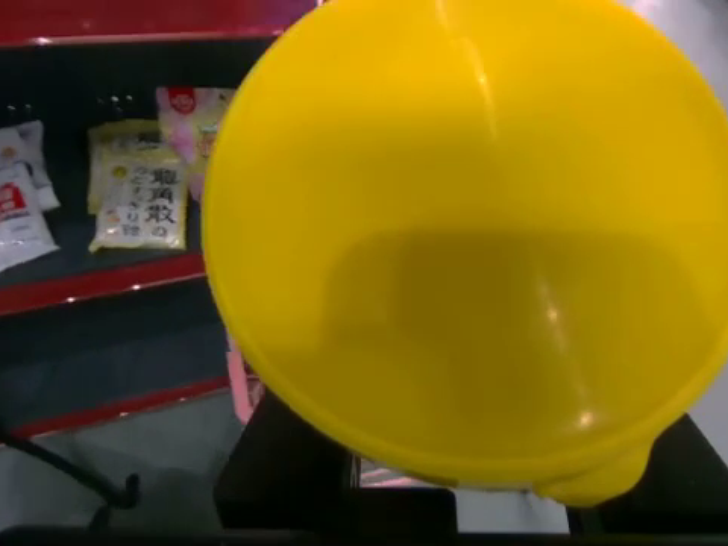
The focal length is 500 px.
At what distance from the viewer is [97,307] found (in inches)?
45.22

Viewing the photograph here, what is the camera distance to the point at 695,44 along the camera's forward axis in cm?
222.1

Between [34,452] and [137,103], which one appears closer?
[137,103]

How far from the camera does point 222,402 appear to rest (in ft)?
3.83

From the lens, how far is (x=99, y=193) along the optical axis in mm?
812

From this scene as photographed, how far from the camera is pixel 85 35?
1.496 ft

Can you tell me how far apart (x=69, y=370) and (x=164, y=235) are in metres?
0.50

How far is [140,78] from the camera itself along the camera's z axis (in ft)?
2.79

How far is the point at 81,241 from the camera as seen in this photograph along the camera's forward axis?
31.01 inches

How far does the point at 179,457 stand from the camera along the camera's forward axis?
1.12m

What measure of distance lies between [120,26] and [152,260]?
396 millimetres

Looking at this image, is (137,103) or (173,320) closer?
(137,103)

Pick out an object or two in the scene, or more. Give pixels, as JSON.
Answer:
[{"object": "yellow lid", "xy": [480, 244]}]

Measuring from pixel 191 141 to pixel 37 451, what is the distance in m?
0.74

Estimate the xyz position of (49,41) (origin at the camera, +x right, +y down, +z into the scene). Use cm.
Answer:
(-26.4, -19.5, 44.5)

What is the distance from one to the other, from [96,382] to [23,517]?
0.28m

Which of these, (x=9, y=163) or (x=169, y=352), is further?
(x=169, y=352)

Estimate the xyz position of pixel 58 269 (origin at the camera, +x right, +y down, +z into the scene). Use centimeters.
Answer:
(-44.2, -0.5, 76.6)
